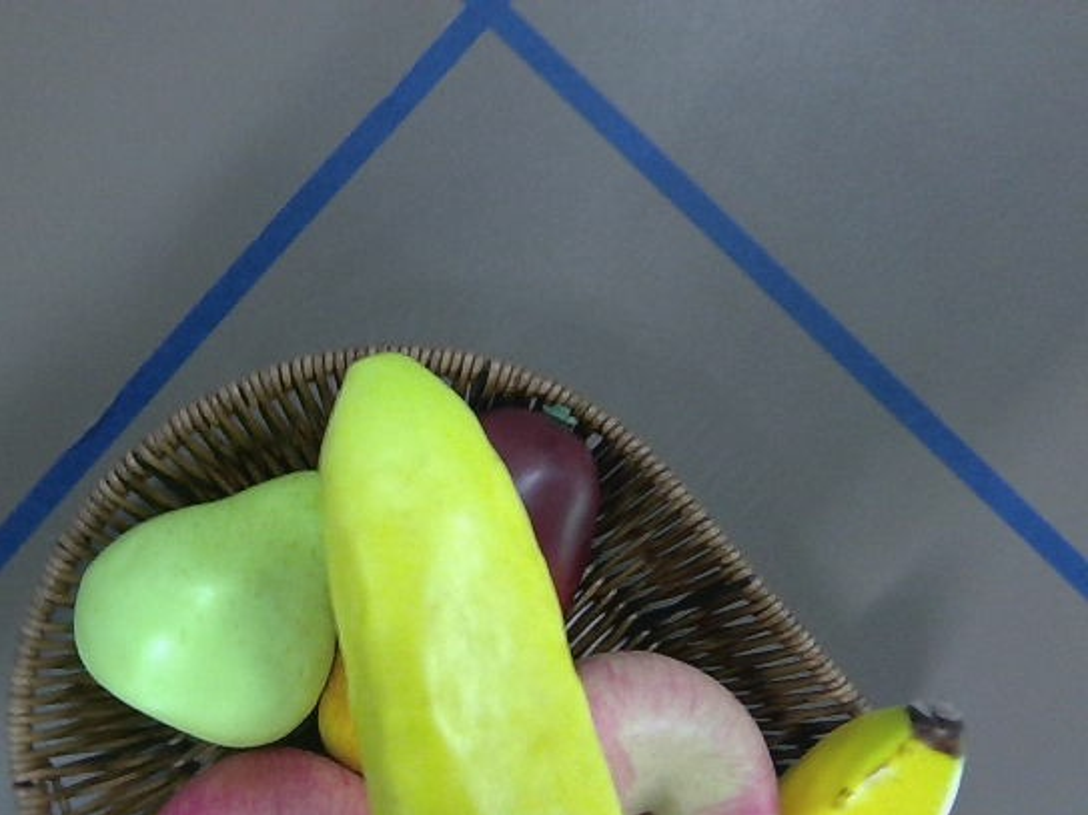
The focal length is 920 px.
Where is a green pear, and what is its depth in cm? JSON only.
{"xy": [203, 625], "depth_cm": 24.8}
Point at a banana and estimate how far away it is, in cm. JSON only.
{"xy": [868, 799], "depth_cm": 25.0}
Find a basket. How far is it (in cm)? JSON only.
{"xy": [668, 585], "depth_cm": 30.2}
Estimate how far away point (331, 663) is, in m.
0.27
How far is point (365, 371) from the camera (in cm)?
16.5
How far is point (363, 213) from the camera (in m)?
0.32
